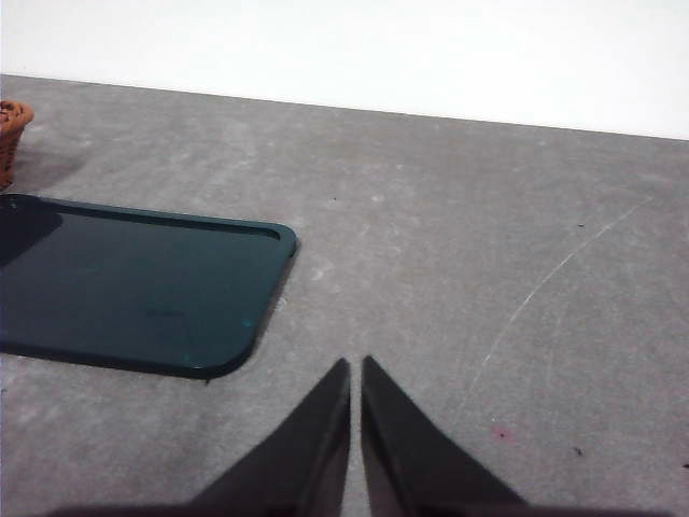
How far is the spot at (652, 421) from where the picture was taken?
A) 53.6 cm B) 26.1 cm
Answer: B) 26.1 cm
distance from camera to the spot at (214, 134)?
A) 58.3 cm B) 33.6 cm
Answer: A) 58.3 cm
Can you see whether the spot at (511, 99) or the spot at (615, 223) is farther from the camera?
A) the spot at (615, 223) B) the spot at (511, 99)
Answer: B) the spot at (511, 99)
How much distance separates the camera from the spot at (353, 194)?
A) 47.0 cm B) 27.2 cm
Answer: A) 47.0 cm
